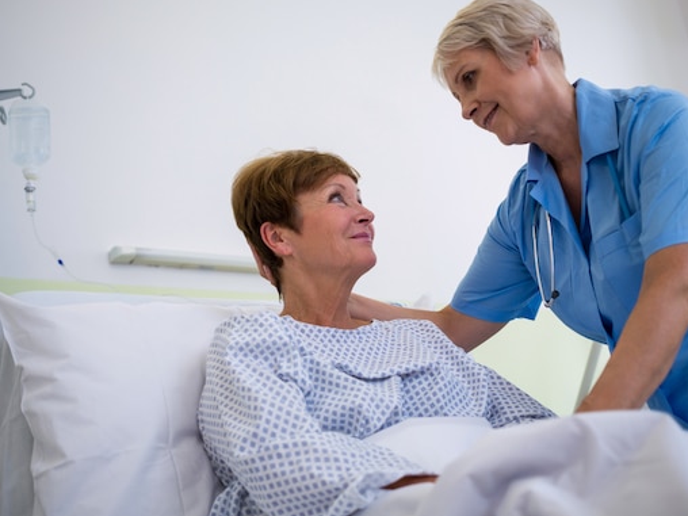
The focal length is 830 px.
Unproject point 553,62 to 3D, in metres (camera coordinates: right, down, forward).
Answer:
(0.41, -0.38, 1.63)

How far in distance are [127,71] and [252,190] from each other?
97 centimetres

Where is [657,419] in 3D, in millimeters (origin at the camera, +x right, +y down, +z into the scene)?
(281, 145, 743)

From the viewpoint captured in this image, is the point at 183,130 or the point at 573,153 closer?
the point at 573,153

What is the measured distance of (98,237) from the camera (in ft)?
7.50

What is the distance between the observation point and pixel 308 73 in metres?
2.76

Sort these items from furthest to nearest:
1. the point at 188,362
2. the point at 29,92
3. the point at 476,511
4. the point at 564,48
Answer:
the point at 564,48 → the point at 29,92 → the point at 188,362 → the point at 476,511

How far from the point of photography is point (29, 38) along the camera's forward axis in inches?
91.7

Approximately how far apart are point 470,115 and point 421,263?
3.99 feet

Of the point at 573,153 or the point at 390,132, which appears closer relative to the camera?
the point at 573,153

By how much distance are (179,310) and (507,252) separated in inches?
28.6

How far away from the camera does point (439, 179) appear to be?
9.67ft

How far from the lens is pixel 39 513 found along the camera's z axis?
1.26 m

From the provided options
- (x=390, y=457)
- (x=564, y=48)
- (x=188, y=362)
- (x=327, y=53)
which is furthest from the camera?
(x=564, y=48)

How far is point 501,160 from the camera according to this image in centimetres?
312

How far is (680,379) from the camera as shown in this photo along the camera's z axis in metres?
1.50

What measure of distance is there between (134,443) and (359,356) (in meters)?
0.41

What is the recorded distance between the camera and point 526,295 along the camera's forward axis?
1893 millimetres

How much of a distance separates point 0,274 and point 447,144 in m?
1.60

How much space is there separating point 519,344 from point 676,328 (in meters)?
1.75

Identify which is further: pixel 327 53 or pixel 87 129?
pixel 327 53

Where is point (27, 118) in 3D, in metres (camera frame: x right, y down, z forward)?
(-0.86, -0.38, 2.22)

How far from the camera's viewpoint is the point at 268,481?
43.5 inches
